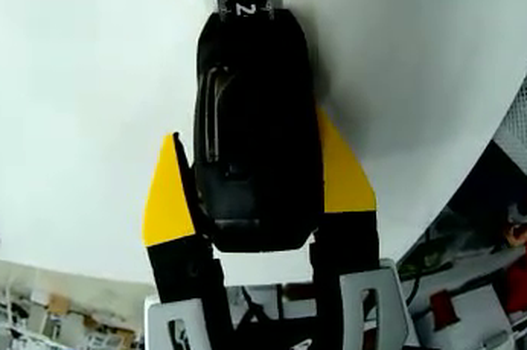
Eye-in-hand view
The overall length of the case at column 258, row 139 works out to 0.091m.
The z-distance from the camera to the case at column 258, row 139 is 0.102m.
